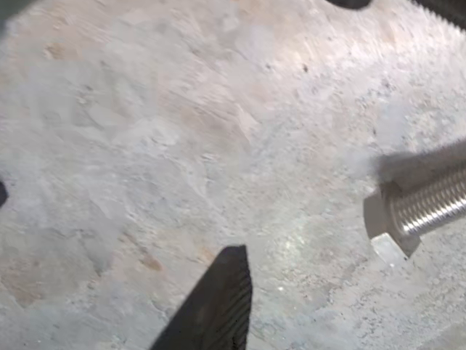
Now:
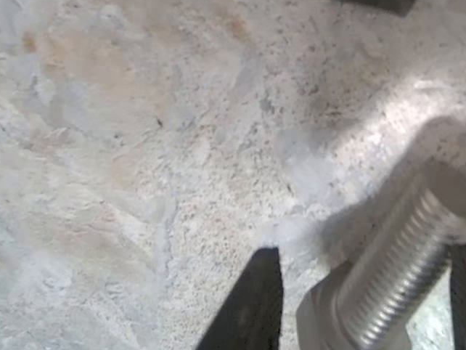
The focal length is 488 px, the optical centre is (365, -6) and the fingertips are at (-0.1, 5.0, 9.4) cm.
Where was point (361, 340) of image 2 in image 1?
[401, 229]
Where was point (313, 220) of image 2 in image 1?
[380, 153]
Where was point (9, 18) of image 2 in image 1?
out of view
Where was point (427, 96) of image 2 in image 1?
out of view
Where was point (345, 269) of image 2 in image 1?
[398, 188]
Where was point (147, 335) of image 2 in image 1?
[217, 191]
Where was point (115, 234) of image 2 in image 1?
[231, 123]
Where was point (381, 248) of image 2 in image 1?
[436, 183]
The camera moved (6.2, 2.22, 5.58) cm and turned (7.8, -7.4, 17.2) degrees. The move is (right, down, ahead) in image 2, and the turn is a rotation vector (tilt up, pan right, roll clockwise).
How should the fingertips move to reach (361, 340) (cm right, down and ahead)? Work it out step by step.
Match in image 1: (401, 229)
Lens distortion: small
Corrected for the turn = (401, 229) rotated by (-7.8, 7.4, -17.2) degrees = (557, 290)
Parallax in x = 557 − 361 = 196 px
Pixels from centre = 557 − 365 = 192 px
Depth = (focal length × move right − pixels from centre × move ahead) ÷ parallax = (488 × 6.2 − 192 × 5.58) ÷ 196 = (3025.6 − 1071.36) ÷ 196 = 1954.24 ÷ 196 = 10.0 cm
Right of the camera ≈ -0.1 cm
Down from the camera ≈ 6.6 cm
From the fingertips = (right, down, depth) − fingertips = (-0.1, 6.6, 10.0) − (-0.1, 5.0, 9.4) = (0.0, 1.6, 0.6) cm
Between the fingers? maybe
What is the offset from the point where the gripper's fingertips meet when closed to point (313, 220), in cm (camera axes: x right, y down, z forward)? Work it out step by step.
Match in image 1: (380, 153)
Lens distortion: small
Corrected for the turn = (380, 153) rotated by (-7.8, 7.4, -17.2) degrees = (506, 211)
Parallax in x = 506 − 313 = 193 px
Pixels from centre = 506 − 365 = 141 px
Depth = (focal length × move right − pixels from centre × move ahead) ÷ parallax = (488 × 6.2 − 141 × 5.58) ÷ 193 = (3025.6 − 786.78) ÷ 193 = 2238.82 ÷ 193 = 11.6 cm
Right of the camera ≈ -1.2 cm
Down from the camera ≈ 5.0 cm
From the fingertips = (right, down, depth) − fingertips = (-1.2, 5.0, 11.6) − (-0.1, 5.0, 9.4) = (-1.1, 0.0, 2.2) cm
Between the fingers? no
